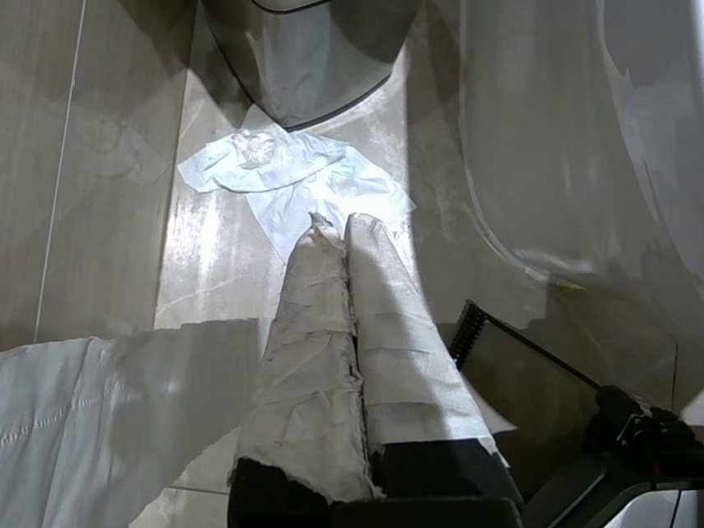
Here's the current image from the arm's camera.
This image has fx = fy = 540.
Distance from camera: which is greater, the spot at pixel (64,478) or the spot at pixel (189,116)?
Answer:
spot at pixel (189,116)
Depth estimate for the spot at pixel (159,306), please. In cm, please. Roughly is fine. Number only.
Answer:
60
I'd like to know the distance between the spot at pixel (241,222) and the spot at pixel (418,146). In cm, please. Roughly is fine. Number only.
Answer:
23
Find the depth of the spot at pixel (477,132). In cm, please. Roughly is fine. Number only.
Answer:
65
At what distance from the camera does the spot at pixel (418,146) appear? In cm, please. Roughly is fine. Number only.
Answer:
67
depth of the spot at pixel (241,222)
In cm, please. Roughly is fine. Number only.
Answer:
63
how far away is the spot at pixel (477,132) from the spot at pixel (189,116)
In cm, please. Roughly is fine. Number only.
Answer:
34
